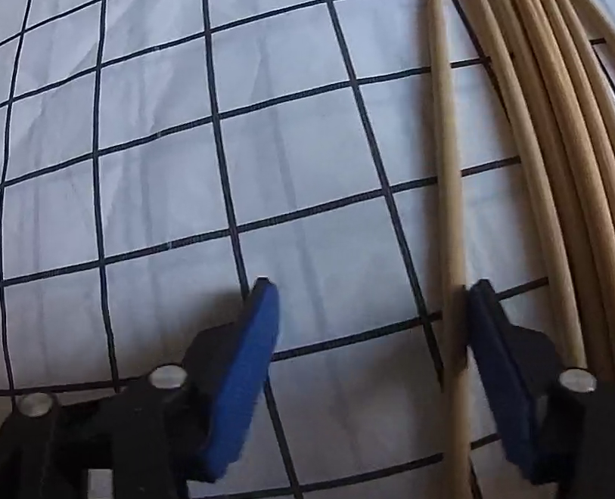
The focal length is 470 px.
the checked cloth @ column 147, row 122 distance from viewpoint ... 151 millimetres
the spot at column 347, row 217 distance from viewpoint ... 135 millimetres
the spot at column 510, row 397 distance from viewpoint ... 79 millimetres
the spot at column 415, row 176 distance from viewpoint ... 135 millimetres
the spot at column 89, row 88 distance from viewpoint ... 159 millimetres
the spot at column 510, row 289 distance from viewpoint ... 124 millimetres
